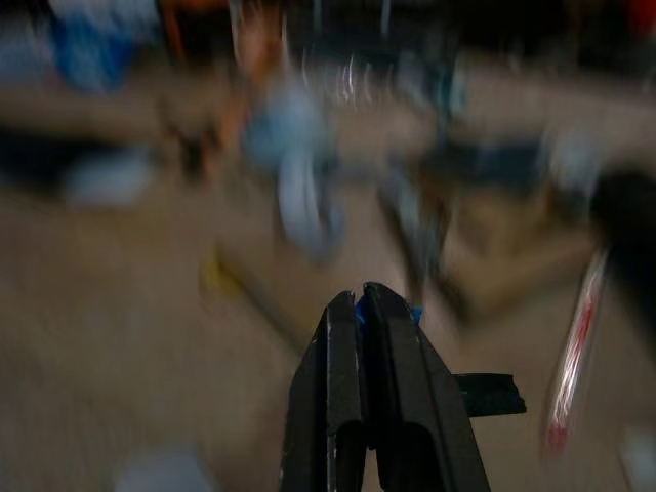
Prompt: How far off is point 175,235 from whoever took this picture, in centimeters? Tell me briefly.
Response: Depth: 32.3 centimeters.

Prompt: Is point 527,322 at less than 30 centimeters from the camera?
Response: yes

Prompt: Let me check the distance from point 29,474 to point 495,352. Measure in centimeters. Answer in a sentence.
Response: My estimate is 24.7 centimeters.

